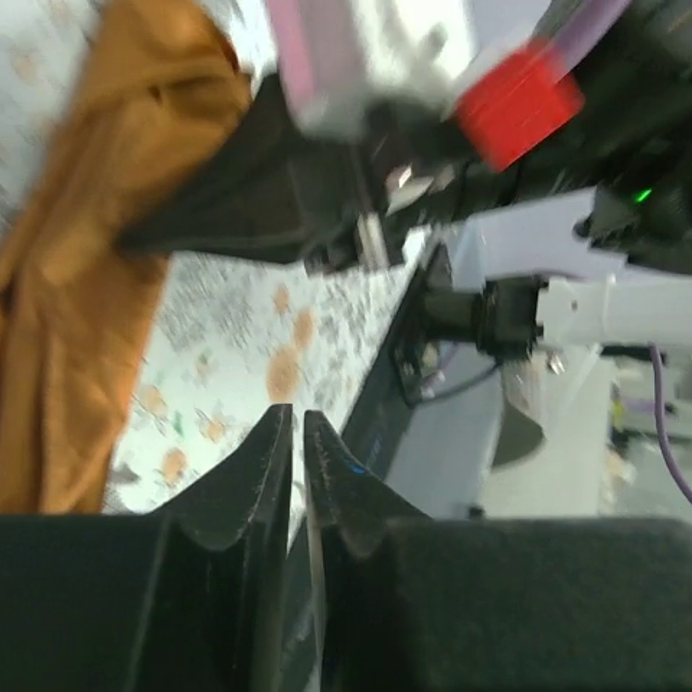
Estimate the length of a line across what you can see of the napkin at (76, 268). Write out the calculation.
True size: about 7.4 cm
Opposite edges: (3, 241), (159, 300)
Size in pixels = sqrt((159 - 3)^2 + (300 - 241)^2) = 167 px
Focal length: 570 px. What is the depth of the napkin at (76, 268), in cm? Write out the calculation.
Depth = focal length * true size / size in pixels = 570 * 7.4 / 167 = 25.3 cm
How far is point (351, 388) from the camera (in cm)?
50.0
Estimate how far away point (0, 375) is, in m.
0.208
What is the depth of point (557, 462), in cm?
246.8
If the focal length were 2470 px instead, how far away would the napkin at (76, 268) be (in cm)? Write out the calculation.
Depth = focal length * true size / size in pixels = 2470 * 7.4 / 167 = 109.4 cm
